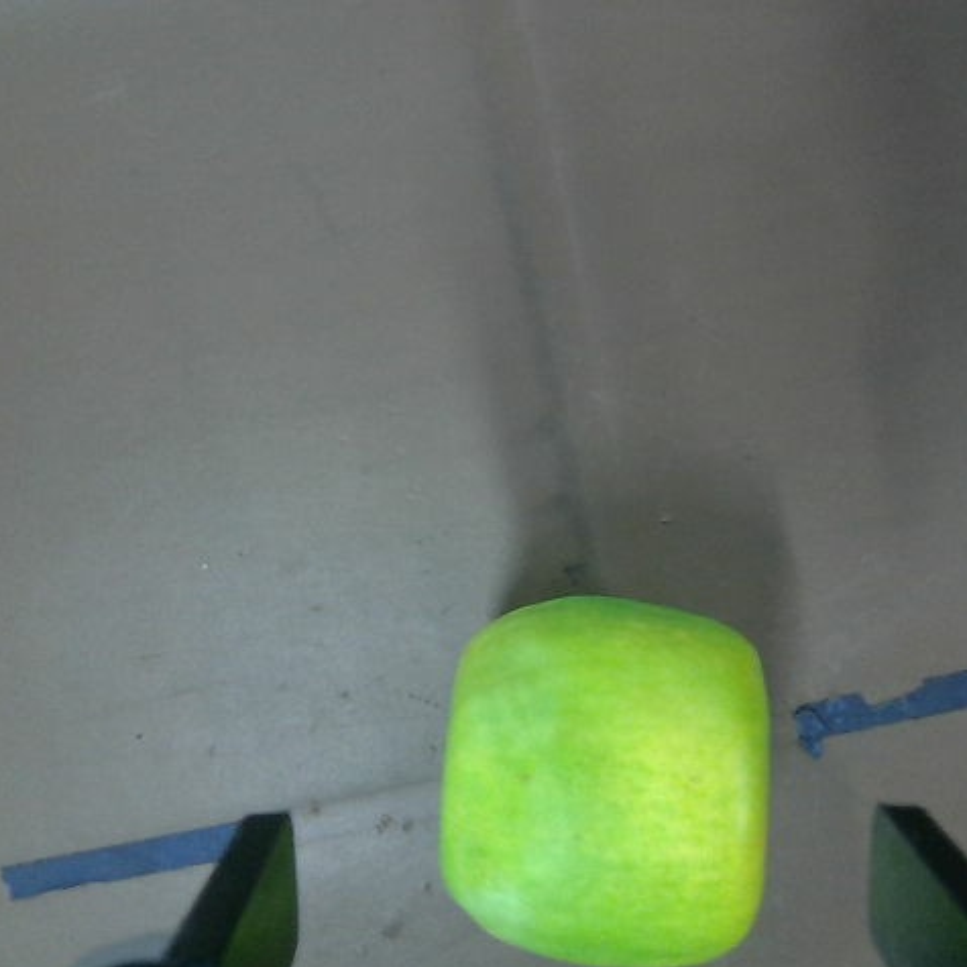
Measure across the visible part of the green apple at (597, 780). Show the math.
True size ≈ 6.4 cm
Edge pixels: (446, 770), (765, 793)
Size in pixels = √((765 - 446)² + (793 - 770)²) = 320 px
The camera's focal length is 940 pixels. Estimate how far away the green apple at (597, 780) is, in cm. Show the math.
Distance = focal length × true size / size in pixels = 940 × 6.4 / 320 = 18.8 cm
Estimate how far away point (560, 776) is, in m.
0.181
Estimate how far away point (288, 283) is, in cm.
24.1
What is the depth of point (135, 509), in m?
0.249
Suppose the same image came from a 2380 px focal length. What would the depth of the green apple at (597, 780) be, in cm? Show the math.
Distance = focal length × true size / size in pixels = 2380 × 6.4 / 320 = 47.6 cm
